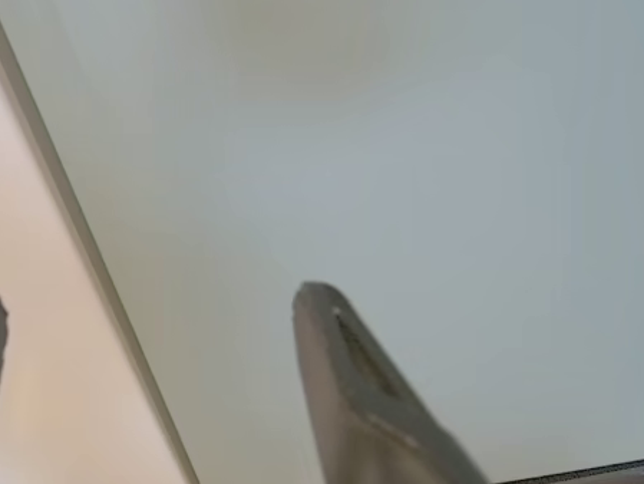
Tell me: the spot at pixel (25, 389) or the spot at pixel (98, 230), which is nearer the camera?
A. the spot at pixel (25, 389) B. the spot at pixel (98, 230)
B
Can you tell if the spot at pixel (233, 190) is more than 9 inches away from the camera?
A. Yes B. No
A
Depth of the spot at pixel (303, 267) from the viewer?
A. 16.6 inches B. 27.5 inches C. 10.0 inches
A
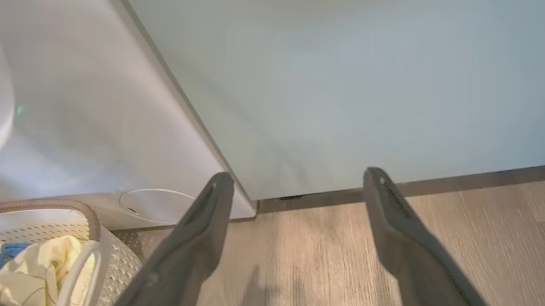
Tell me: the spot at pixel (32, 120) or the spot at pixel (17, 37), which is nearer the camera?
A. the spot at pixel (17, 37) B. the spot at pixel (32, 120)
A
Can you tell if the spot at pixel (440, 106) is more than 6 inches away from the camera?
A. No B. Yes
B
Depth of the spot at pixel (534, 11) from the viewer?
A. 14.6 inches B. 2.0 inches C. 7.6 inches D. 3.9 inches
C
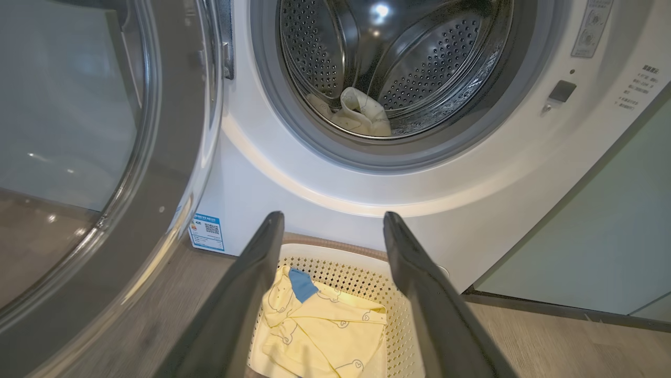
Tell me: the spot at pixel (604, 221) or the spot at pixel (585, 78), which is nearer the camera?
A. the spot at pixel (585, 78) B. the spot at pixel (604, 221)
A
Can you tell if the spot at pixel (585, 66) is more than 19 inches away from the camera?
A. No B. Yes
A
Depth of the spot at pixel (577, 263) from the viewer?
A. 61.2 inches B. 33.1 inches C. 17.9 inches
C
